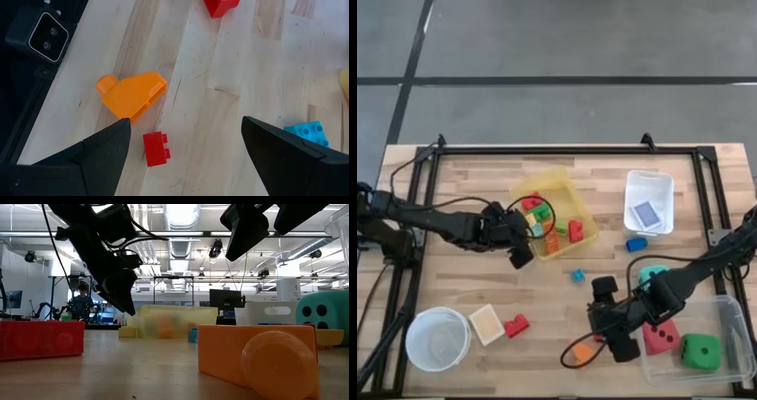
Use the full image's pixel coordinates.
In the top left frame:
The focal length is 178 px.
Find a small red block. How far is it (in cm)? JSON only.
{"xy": [156, 148], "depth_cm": 17.7}
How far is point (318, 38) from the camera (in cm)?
24.9
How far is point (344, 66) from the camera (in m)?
0.241
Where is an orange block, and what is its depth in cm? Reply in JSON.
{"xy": [132, 94], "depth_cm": 18.7}
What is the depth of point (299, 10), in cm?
25.9
